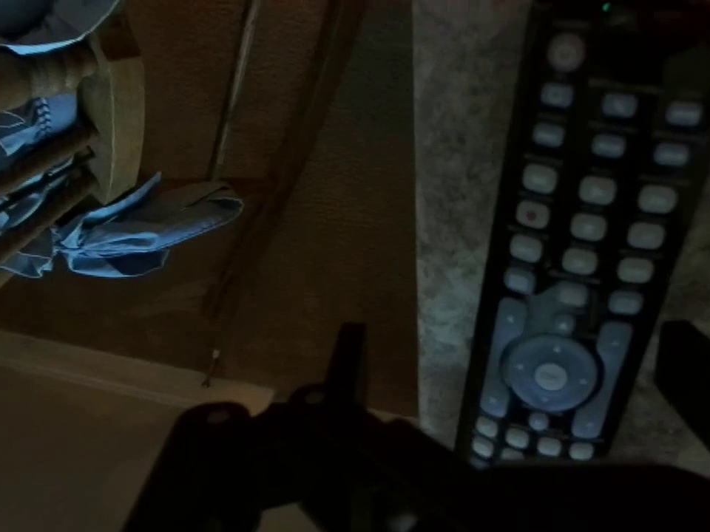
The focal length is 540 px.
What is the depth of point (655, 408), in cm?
18.3
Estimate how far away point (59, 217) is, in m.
0.47
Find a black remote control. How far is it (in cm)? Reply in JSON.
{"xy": [632, 61], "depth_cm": 11.9}
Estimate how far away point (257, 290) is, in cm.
93.0
